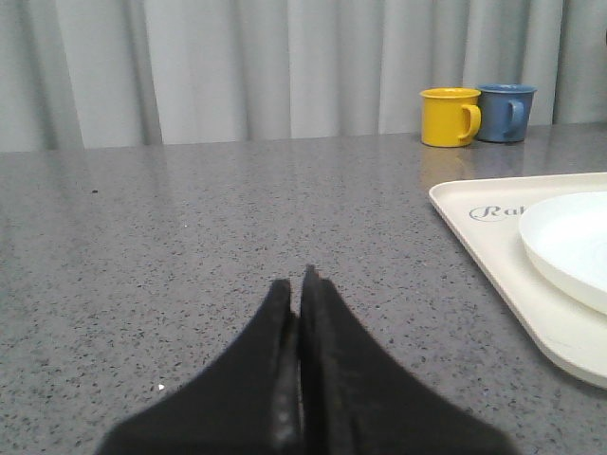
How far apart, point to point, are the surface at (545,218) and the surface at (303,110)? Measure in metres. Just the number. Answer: 0.429
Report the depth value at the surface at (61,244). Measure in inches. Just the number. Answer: 15.7
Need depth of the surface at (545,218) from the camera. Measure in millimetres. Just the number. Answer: 358
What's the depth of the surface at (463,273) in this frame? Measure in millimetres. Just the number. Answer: 315
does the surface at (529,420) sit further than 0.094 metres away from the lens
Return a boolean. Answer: True
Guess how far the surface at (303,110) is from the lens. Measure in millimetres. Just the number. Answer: 712
